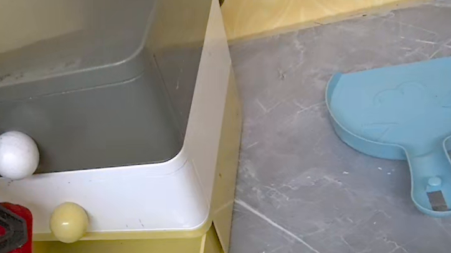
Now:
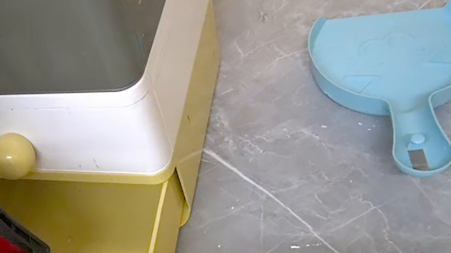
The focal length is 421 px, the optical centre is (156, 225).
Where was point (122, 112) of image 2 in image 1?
[165, 178]
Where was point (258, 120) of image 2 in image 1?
[283, 170]
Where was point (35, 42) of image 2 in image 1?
[89, 127]
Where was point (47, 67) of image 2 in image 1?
[98, 145]
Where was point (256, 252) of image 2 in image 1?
out of view
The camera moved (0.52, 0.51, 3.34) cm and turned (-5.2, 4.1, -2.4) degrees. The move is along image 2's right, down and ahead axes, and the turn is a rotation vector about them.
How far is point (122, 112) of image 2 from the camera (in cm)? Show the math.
Match in image 1: (165, 178)
Lens distortion: small, but non-square pixels can throw off triangulation
Depth ≈ 23.8 cm
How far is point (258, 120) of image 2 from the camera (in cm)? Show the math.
Match in image 1: (283, 170)
Lens distortion: small, but non-square pixels can throw off triangulation
Depth ≈ 38.4 cm
